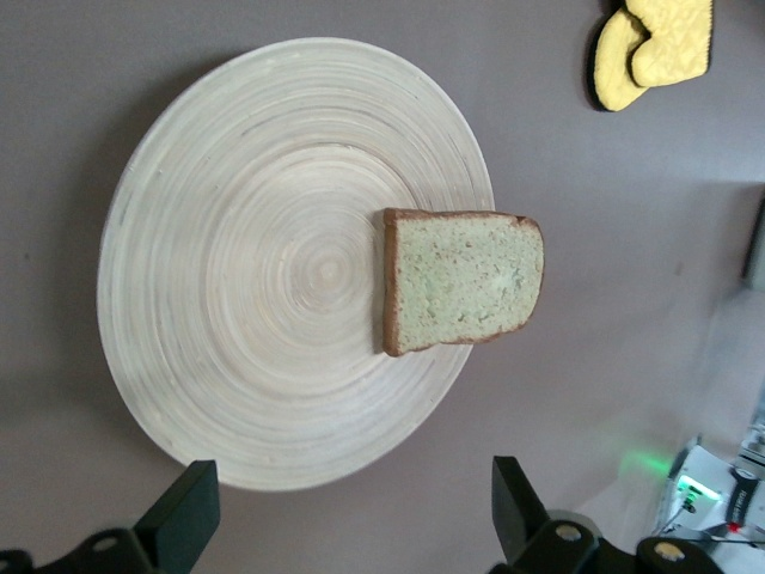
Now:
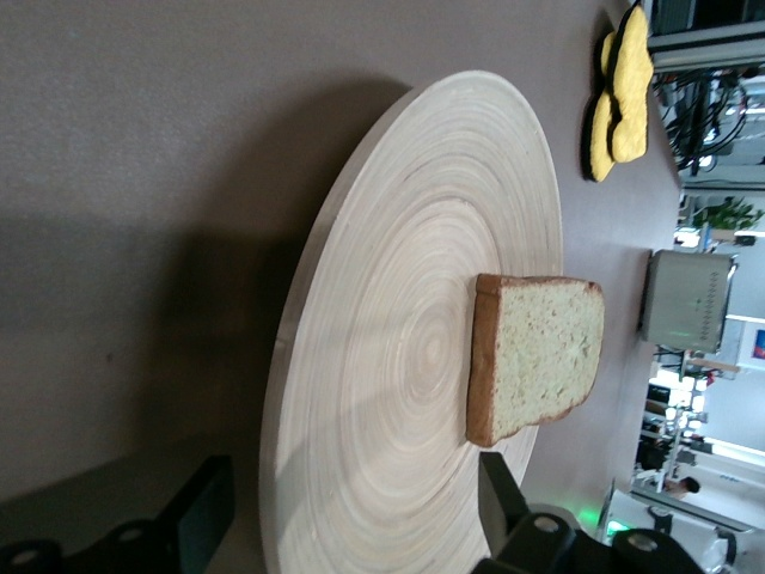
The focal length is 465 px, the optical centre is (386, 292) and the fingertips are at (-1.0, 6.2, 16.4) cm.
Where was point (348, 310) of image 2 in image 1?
[198, 233]
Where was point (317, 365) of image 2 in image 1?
[158, 268]
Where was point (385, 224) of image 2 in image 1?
[230, 169]
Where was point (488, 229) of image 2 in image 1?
[389, 168]
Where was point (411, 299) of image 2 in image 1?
[291, 228]
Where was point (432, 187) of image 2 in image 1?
[291, 136]
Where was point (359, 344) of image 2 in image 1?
[224, 259]
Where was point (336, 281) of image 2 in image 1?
[164, 212]
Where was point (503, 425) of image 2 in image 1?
[411, 339]
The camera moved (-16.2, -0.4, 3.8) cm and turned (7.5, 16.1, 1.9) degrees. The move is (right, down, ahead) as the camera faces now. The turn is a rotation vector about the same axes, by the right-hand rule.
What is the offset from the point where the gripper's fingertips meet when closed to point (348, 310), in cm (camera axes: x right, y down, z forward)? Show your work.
Match in image 1: (198, 233)
Lens distortion: small
Corrected for the turn = (198, 233) rotated by (-7.5, -16.1, -1.9) degrees = (22, 299)
Shift in x = 22 − 348 = -326 px
Pixels from centre = 22 − 386 = -364 px
Depth = (focal length × move right − pixels from centre × move ahead) ÷ shift = (465 × (-16.2) − (-364) × 3.8) ÷ (-326) = (-7533 − (-1383.2)) ÷ (-326) = -6149.8 ÷ (-326) = 18.9 cm
Right of the camera = (x − centre x) × depth ÷ focal length = (348 − 386) × 18.9 ÷ 465 = -1.5 cm
Down from the camera = (y − centre y) × depth ÷ focal length = (310 − 292) × 18.9 ÷ 465 = 0.7 cm
From the fingertips = (right, down, depth) − fingertips = (-1.5, 0.7, 18.9) − (-1.0, 6.2, 16.4) = (-0.5, -5.5, 2.5) cm
If I closed now, would that point be between the fingertips? no
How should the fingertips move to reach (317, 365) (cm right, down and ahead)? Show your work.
Match in image 1: (158, 268)
Lens distortion: small
Corrected for the turn = (158, 268) rotated by (-7.5, -16.1, -1.9) degrees = (-37, 343)
Shift in x = -37 − 317 = -354 px
Pixels from centre = -37 − 386 = -423 px
Depth = (focal length × move right − pixels from centre × move ahead) ÷ shift = (465 × (-16.2) − (-423) × 3.8) ÷ (-354) = (-7533 − (-1607.4)) ÷ (-354) = -5925.6 ÷ (-354) = 16.7 cm
Right of the camera = (x − centre x) × depth ÷ focal length = (317 − 386) × 16.7 ÷ 465 = -2.5 cm
Down from the camera = (y − centre y) × depth ÷ focal length = (365 − 292) × 16.7 ÷ 465 = 2.6 cm
From the fingertips = (right, down, depth) − fingertips = (-2.5, 2.6, 16.7) − (-1.0, 6.2, 16.4) = (-1.5, -3.6, 0.3) cm
If I closed now, would that point be between the fingertips? no
